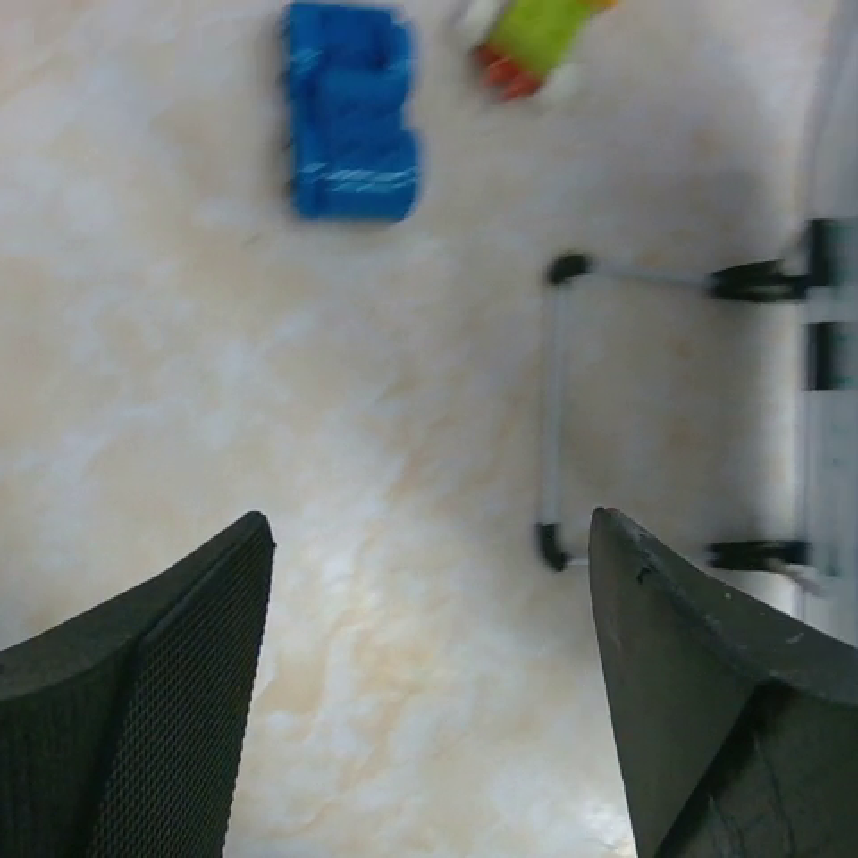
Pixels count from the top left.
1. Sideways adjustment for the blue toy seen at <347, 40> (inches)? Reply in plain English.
With respect to the gripper tips, the lateral displacement of the blue toy seen at <347, 40> is 1.4 inches to the left.
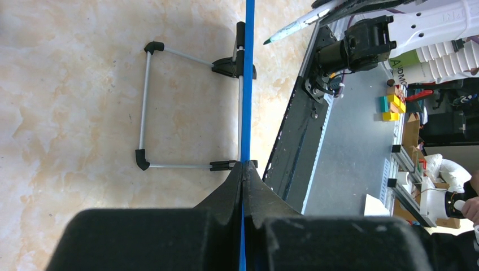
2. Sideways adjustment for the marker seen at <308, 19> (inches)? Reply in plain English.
With respect to the gripper tips, the lateral displacement of the marker seen at <308, 19> is 2.2 inches to the right.
